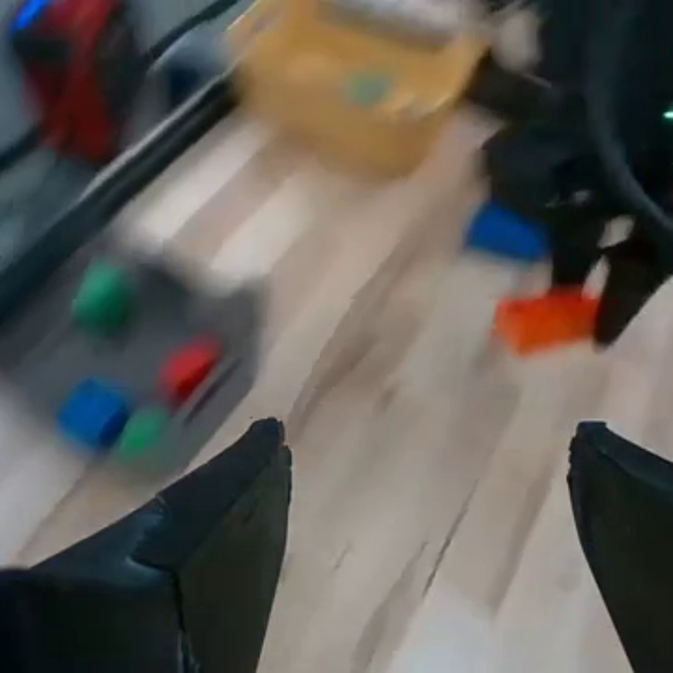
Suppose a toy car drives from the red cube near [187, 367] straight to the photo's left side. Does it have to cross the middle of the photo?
no
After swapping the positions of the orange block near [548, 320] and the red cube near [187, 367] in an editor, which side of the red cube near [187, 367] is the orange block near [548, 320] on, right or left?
left
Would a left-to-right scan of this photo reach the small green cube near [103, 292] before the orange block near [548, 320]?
yes
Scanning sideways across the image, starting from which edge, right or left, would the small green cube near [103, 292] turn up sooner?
left
